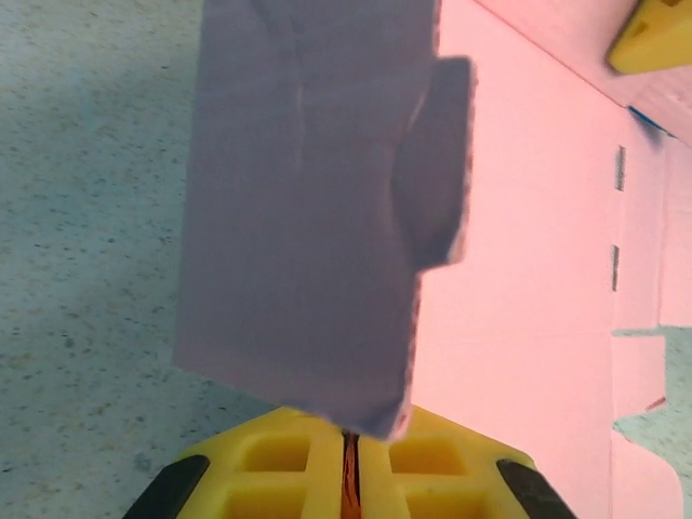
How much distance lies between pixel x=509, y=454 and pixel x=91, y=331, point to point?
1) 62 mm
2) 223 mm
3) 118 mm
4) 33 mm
2)
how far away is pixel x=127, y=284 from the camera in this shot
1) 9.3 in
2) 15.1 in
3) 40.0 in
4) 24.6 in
1)
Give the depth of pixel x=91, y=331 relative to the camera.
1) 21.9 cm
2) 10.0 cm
1)
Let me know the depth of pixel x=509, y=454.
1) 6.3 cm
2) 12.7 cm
1)
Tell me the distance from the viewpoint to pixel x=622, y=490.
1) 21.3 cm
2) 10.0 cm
1)
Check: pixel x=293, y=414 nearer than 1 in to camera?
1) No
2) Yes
1)
